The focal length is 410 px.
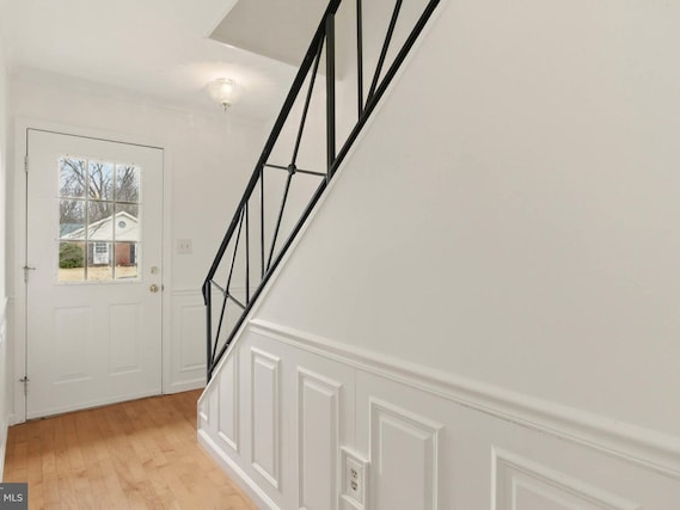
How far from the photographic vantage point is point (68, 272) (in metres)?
2.94

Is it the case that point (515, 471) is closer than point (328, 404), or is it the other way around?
point (515, 471)

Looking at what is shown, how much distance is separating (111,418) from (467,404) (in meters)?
2.80

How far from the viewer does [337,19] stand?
2.33 meters

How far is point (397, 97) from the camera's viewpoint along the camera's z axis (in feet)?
3.92

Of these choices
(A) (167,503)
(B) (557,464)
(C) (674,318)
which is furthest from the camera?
(A) (167,503)

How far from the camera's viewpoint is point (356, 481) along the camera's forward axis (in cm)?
133

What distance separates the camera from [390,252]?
3.97 ft

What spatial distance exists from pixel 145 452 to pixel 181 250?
5.21 feet

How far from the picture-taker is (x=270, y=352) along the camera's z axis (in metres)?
1.80

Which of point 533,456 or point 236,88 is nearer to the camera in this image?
point 533,456

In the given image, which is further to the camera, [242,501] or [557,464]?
[242,501]

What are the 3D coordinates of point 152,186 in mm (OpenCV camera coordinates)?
(-1513, -548, 3277)

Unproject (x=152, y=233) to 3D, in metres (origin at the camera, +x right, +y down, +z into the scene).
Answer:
(-1.52, -0.17, 3.28)

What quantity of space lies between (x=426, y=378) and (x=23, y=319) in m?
2.92

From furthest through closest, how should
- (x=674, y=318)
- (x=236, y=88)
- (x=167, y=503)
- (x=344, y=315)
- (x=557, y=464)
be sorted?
(x=236, y=88) > (x=167, y=503) > (x=344, y=315) > (x=557, y=464) > (x=674, y=318)

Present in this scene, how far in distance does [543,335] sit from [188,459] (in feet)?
7.11

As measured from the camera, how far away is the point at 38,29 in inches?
89.9

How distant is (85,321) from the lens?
3.00 meters

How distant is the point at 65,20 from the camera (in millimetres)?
2210

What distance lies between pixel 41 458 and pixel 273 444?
5.13 feet

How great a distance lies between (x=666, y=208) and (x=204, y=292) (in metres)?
2.25

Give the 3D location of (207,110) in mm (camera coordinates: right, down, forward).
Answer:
(-1139, -1239, 3501)
